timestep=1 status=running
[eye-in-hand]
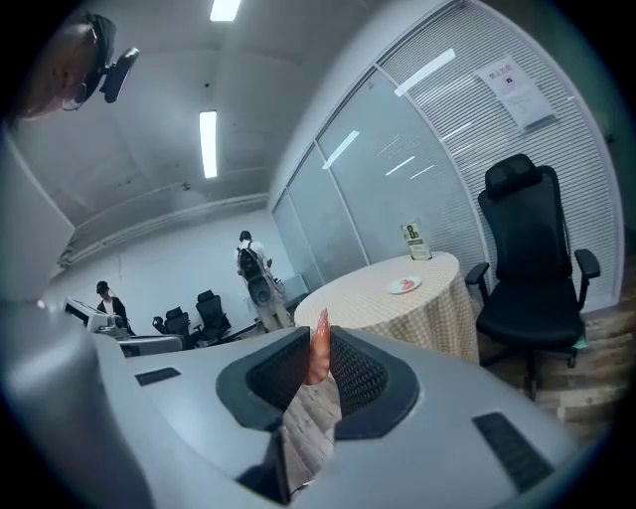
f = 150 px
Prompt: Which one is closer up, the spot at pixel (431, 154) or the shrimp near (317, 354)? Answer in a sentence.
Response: Of the two, the spot at pixel (431, 154) and the shrimp near (317, 354), the one nearest the camera is the shrimp near (317, 354).

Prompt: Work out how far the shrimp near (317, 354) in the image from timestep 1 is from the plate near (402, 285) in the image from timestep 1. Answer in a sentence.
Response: The plate near (402, 285) in the image from timestep 1 lies at a distance from the shrimp near (317, 354) in the image from timestep 1 of about 2.0 feet.

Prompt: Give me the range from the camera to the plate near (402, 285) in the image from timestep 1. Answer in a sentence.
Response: From the lens, the plate near (402, 285) in the image from timestep 1 is about 2.0 feet away.

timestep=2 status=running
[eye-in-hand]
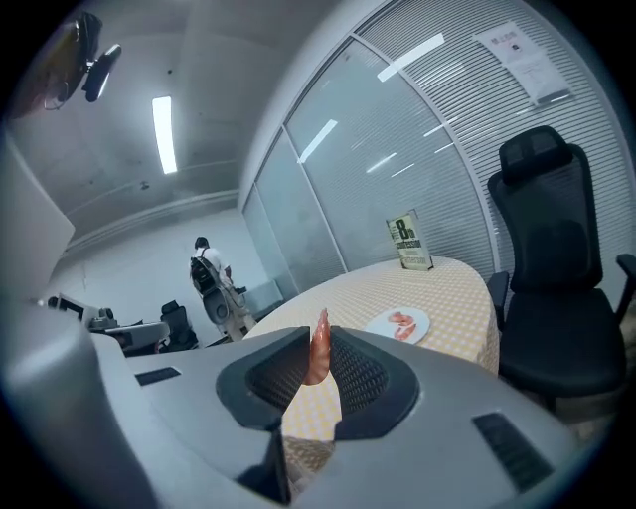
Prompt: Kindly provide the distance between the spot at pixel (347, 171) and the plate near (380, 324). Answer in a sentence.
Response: The actual distance between the spot at pixel (347, 171) and the plate near (380, 324) is close to 3.4 feet.

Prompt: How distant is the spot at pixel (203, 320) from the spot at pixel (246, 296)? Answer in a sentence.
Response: The vector from the spot at pixel (246, 296) to the spot at pixel (203, 320) has a length of 3.2 feet.

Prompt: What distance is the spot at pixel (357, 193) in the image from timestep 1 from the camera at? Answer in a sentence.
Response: The scene depth at the spot at pixel (357, 193) in the image from timestep 1 is 4.7 feet.

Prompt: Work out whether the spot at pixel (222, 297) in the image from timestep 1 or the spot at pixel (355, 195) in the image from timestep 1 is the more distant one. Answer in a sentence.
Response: Measured from the camera, the farther of the spot at pixel (222, 297) in the image from timestep 1 and the spot at pixel (355, 195) in the image from timestep 1 is the spot at pixel (222, 297) in the image from timestep 1.

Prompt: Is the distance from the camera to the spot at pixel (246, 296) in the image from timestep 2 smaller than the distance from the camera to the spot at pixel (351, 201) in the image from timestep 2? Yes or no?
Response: no

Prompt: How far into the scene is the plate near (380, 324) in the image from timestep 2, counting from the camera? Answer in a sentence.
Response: The range from the camera to the plate near (380, 324) in the image from timestep 2 is 1.2 feet.

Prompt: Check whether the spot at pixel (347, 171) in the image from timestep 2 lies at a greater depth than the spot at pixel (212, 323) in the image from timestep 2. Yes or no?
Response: no

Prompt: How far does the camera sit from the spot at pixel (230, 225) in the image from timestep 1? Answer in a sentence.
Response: As far as I can tell, the spot at pixel (230, 225) in the image from timestep 1 is 9.8 feet from the camera.

